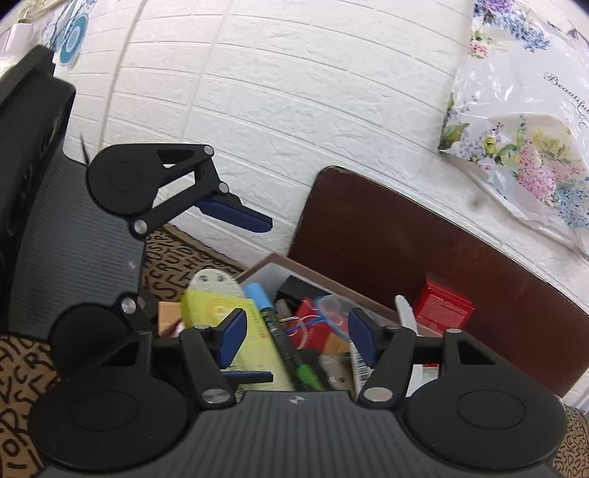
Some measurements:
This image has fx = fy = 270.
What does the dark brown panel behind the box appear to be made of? Polished or varnished wood
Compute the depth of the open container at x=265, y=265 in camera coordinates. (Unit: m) Estimated at 0.339 m.
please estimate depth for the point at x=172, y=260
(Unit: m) 0.437 m from the camera.
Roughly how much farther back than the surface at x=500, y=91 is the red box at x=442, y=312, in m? The gap is 0.133 m.
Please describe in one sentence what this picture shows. A black robotic gripper is positioned in front of an open box filled with assorted small items, with a dark brown panel and a white wall behind it.
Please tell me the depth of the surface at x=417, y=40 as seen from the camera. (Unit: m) Close to 0.311 m.
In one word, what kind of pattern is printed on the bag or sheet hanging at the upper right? Floral
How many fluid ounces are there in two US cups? There are 16 US fluid ounces in two US cups.
